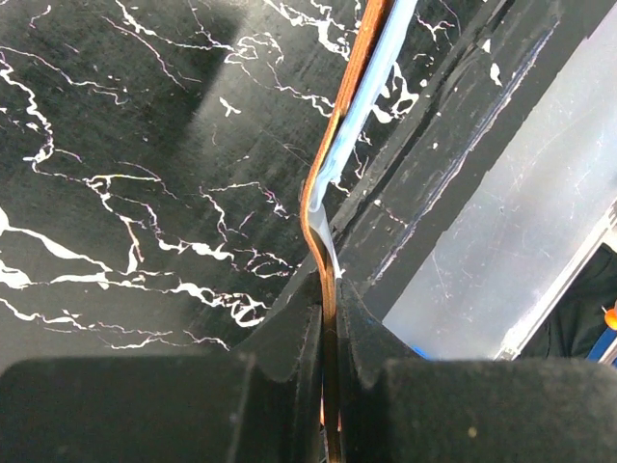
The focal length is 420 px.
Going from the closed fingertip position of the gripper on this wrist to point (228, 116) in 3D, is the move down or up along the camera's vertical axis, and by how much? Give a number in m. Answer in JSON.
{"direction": "up", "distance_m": 0.093}

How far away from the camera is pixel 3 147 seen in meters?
0.22

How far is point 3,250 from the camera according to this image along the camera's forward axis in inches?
9.39

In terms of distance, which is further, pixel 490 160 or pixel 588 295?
pixel 588 295

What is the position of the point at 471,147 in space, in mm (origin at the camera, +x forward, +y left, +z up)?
(412, -166, 85)

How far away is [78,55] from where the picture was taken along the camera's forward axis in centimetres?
21.6

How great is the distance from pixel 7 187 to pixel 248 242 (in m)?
0.15

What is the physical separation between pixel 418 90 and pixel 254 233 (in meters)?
0.18

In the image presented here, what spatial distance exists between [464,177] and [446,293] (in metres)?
0.16

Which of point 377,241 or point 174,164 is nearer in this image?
point 174,164

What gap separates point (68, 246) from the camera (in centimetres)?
25.6

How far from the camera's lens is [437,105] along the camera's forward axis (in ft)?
1.20

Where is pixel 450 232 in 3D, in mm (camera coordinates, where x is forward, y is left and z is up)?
(462, -162, -2)

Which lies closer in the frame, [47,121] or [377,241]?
[47,121]

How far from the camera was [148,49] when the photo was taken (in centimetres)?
23.1

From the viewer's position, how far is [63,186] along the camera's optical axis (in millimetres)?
240

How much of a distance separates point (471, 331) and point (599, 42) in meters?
0.41

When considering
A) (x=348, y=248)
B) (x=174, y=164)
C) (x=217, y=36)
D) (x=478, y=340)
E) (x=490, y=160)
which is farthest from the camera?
(x=478, y=340)

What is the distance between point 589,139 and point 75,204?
0.60 m

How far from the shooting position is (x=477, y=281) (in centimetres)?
55.0

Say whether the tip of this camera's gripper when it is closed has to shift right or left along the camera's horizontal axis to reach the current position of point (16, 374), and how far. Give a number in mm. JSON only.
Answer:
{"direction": "left", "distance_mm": 31}

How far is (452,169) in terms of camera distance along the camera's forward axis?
412 mm

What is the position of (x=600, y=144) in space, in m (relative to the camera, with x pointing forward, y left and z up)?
(0.564, -0.416, 0.125)

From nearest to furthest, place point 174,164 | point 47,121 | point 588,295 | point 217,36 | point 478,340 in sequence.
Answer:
point 47,121, point 217,36, point 174,164, point 478,340, point 588,295

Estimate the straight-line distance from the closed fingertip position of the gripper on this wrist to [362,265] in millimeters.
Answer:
265

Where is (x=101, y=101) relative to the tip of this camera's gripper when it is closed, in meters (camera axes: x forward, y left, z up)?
(0.081, 0.118, 0.089)

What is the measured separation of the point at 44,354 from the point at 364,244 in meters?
0.26
